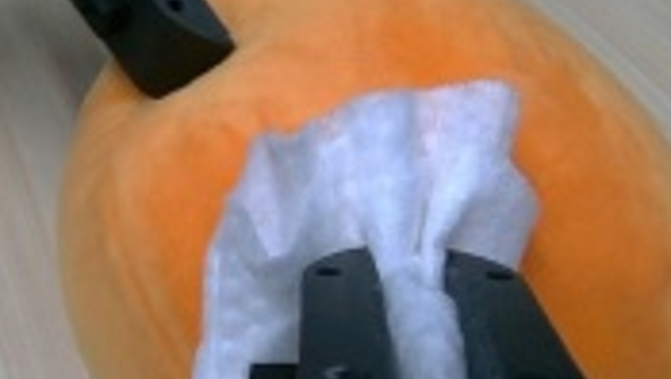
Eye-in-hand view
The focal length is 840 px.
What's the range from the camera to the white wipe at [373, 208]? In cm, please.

11.3 centimetres

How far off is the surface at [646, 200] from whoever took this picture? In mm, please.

131 millimetres

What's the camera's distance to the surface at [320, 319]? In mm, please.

85 millimetres

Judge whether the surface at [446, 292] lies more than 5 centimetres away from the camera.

Yep

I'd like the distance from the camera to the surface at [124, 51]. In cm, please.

15.6 centimetres

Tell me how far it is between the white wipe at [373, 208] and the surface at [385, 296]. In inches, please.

0.8 inches

